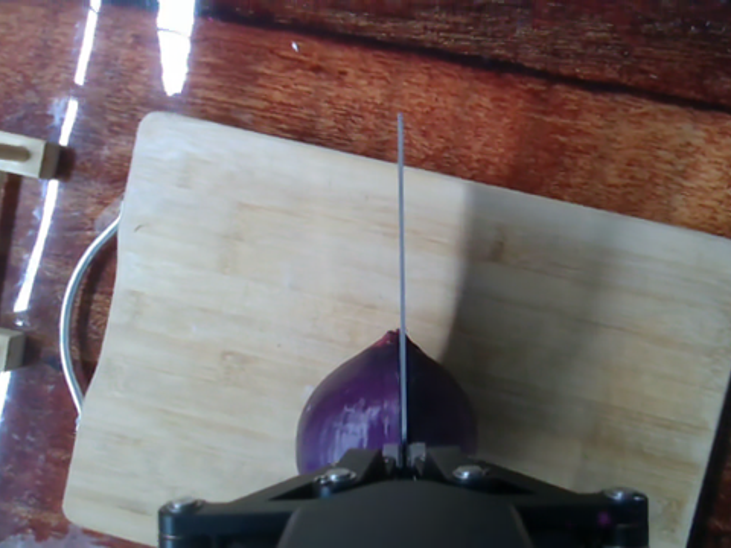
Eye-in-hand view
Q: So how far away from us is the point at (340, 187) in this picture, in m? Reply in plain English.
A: Looking through the camera, the point at (340, 187) is about 0.369 m away.
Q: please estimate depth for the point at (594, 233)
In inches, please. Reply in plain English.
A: The camera is separated from the point at (594, 233) by 13.8 in.
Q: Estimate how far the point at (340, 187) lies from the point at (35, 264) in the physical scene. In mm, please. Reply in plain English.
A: The estimated distance from the point at (340, 187) to the point at (35, 264) is 186 mm.
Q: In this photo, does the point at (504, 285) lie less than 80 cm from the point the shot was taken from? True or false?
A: true
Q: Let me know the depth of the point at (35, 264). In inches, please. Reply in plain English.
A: The point at (35, 264) appears at a camera distance of 16.3 in.
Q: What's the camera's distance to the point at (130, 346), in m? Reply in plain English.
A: Seen from the camera, the point at (130, 346) lies at a depth of 0.391 m.
